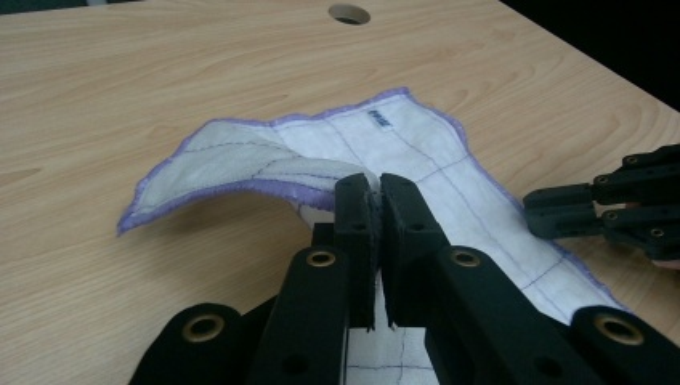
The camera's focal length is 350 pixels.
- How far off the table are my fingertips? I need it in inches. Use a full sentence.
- To bring its tips level with the table, the hand must descend 3.8 inches.
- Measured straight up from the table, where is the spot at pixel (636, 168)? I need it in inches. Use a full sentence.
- Measured up from the table, the spot at pixel (636, 168) is at 2.2 inches.
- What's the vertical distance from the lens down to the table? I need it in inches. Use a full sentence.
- The camera is 7.4 inches above the table.
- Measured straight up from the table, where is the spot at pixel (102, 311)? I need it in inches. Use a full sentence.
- Measured up from the table, the spot at pixel (102, 311) is at 0.0 inches.
